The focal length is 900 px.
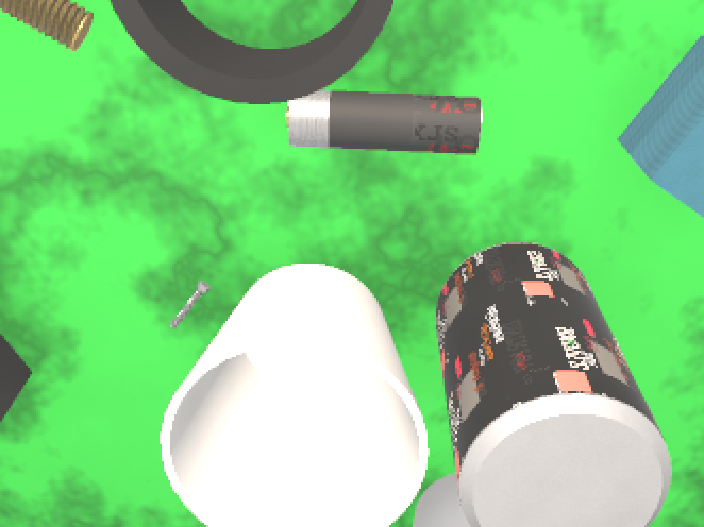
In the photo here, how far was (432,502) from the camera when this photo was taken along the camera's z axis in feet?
1.328

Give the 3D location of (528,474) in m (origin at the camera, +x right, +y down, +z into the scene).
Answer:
(0.053, 0.064, 0.268)

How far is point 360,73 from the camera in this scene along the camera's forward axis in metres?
0.342

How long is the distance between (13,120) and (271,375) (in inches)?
5.72

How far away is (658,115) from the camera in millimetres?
329

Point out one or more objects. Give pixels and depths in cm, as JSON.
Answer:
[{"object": "cup", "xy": [298, 419], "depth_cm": 38.2}, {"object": "bolt", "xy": [192, 300], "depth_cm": 37.9}, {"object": "can", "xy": [545, 411], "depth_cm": 26.0}, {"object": "battery", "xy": [386, 122], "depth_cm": 32.9}]

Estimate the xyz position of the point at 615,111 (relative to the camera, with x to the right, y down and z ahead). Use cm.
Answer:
(10.1, -5.8, 34.6)

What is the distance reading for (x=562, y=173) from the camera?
35.7 centimetres

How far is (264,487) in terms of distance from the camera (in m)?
0.347

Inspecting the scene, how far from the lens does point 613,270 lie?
0.374 metres

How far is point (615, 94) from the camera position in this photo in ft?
1.126

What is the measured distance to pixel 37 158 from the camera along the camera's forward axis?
1.178 feet
